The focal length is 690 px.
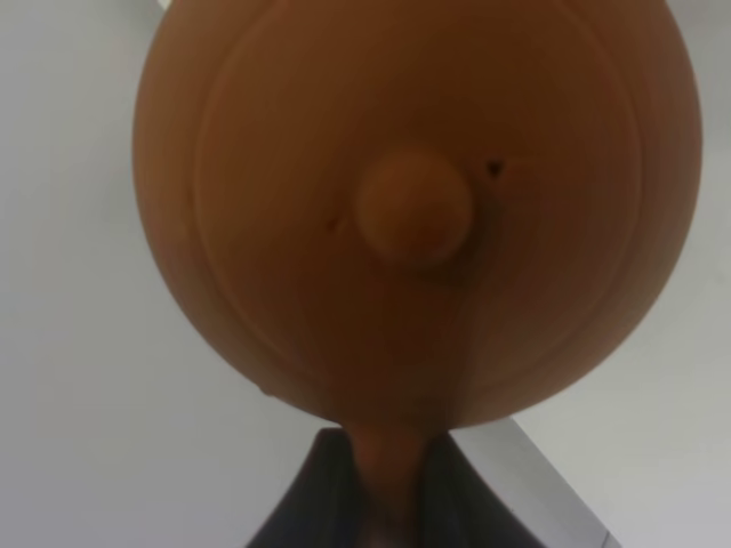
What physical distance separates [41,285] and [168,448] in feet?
0.29

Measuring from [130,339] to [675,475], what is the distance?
22.9 centimetres

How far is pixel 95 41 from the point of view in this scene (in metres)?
0.25

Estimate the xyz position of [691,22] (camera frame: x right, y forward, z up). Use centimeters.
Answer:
(8.3, 17.7, 6.3)

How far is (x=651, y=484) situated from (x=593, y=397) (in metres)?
0.05

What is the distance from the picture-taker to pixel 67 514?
304 millimetres

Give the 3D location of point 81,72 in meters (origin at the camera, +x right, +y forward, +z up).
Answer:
(-0.102, 0.253, 0.071)

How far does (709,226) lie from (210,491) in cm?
22.9

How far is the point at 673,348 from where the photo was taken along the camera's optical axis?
242 mm

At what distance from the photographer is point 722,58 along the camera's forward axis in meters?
0.18

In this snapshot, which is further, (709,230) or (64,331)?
(64,331)

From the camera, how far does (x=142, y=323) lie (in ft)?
0.94

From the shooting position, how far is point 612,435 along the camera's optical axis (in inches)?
11.09

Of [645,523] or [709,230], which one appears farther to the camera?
[645,523]

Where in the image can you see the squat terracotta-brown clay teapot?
(411, 218)

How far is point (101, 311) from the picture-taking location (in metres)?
0.28

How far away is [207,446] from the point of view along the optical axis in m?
0.30

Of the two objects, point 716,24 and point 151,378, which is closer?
point 716,24
